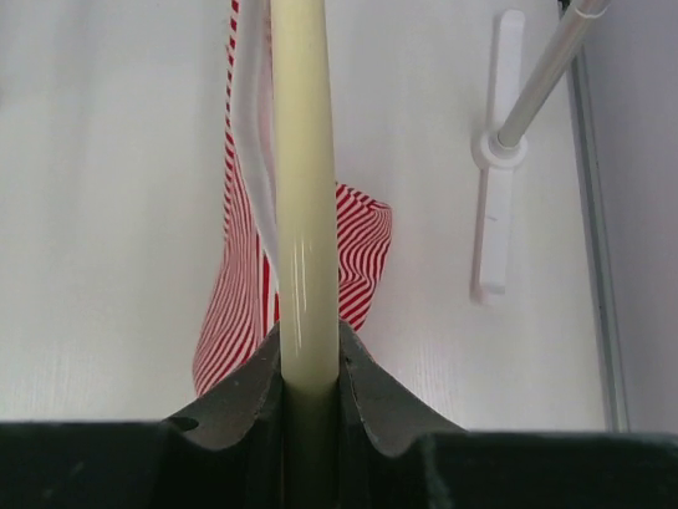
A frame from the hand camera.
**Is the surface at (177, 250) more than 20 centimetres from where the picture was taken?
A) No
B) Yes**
B

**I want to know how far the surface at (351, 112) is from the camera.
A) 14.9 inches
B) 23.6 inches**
B

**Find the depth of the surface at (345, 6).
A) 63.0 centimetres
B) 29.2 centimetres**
A

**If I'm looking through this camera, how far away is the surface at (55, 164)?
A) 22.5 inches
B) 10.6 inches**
A

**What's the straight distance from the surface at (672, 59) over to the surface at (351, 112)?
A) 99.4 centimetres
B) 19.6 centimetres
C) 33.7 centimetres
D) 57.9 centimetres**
C

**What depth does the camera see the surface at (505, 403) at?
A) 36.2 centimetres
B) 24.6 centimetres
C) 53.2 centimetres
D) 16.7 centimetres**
C

